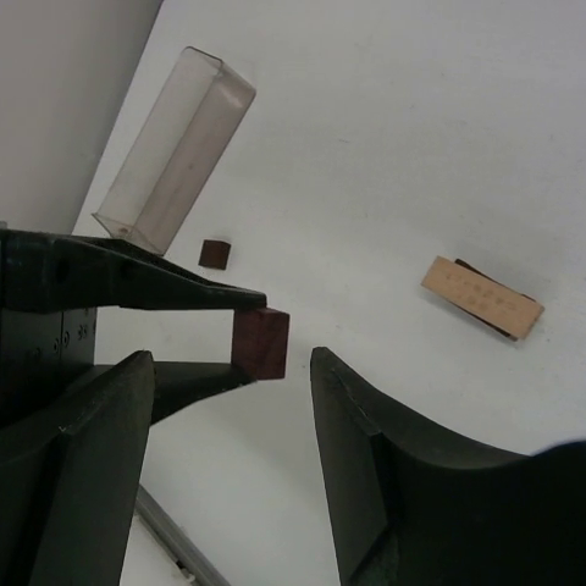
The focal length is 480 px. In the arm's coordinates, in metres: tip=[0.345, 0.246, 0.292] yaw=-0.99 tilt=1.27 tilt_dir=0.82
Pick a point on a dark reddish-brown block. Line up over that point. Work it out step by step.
Dark reddish-brown block: at (261, 330)
Going straight down, the gripper lands at: (465, 408)
Error right in the picture ≈ -0.026 m
Error up in the picture ≈ 0.023 m
Picture right, in the arm's axes = (cos(yaw), sin(yaw)) = (cos(-0.99), sin(-0.99)) = (0.549, -0.836)
Picture up, in the arm's axes = (-sin(yaw), cos(yaw)) = (0.836, 0.549)
Move = error right × picture right + error up × picture up = -0.026 × (0.549, -0.836) + 0.023 × (0.836, 0.549) = (0.005, 0.034) m
Target = tip + move = (0.345, 0.246) + (0.005, 0.034) = (0.350, 0.280) m
Distance to move = √(0.005² + 0.034²) = 0.034 m
Lined up to begin with (within 0.02 m)? 0.034 ≥ 0.02, so no
